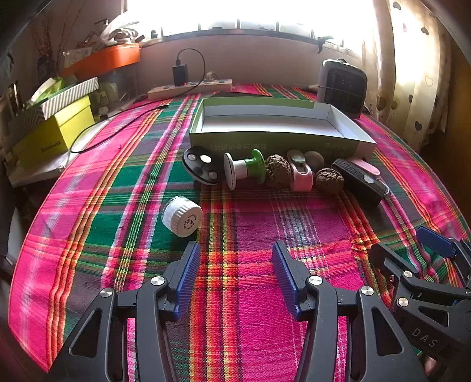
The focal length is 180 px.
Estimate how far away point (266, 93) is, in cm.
44.0
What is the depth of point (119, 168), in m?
0.202
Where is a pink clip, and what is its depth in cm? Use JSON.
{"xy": [300, 173], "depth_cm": 15.7}
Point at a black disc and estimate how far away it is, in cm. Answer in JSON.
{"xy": [200, 165], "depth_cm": 16.6}
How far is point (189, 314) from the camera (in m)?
0.096
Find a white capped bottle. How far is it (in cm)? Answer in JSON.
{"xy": [182, 216], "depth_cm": 11.9}
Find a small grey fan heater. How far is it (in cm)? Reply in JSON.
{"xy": [343, 85], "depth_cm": 29.1}
